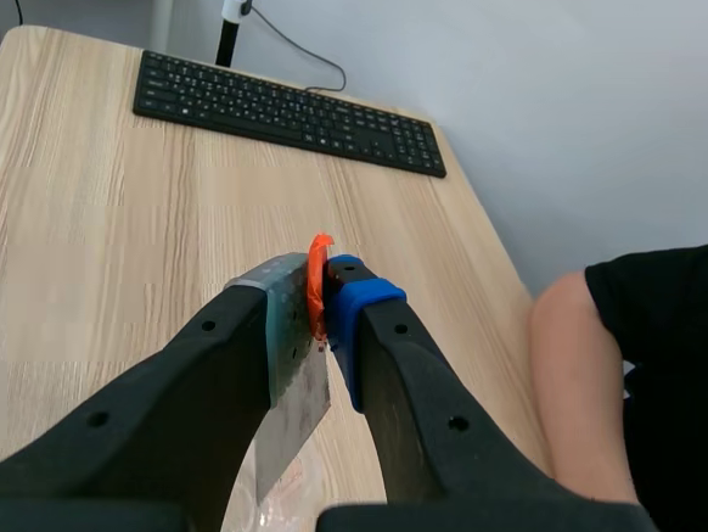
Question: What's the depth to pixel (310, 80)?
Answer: 86.1 centimeters

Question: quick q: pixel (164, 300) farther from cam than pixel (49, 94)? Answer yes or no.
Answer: no

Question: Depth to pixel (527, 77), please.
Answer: 68.6 centimeters

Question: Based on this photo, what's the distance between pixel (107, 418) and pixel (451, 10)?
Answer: 75.5 centimeters

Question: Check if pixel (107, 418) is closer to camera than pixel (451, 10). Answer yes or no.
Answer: yes

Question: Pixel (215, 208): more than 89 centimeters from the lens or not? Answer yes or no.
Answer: no

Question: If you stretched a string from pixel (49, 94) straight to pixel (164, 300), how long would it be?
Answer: 28.5 centimeters

